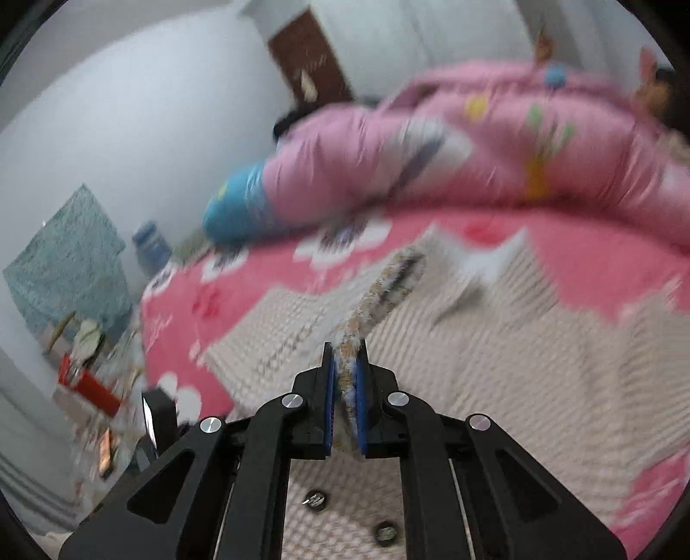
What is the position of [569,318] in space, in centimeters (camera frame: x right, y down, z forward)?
(28.3, 4.1, 23.8)

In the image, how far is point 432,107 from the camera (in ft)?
1.63

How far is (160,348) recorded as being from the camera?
0.58 metres

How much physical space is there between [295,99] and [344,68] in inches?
32.81

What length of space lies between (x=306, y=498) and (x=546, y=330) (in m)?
0.33

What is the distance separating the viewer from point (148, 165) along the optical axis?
5.429 feet

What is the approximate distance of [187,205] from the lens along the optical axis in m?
2.02

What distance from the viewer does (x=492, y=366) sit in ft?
0.81

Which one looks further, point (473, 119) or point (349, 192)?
point (349, 192)

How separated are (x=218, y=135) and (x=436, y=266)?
2533mm

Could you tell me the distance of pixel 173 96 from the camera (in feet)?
5.18

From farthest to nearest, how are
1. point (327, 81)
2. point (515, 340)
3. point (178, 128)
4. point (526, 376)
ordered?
point (327, 81) > point (178, 128) > point (515, 340) > point (526, 376)

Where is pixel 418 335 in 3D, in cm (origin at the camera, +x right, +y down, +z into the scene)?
(9.6, 6.4, 32.0)

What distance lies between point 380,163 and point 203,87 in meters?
2.46

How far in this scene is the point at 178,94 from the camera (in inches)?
63.13

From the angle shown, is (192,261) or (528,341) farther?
(192,261)

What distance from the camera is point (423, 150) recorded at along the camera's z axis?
0.48 metres
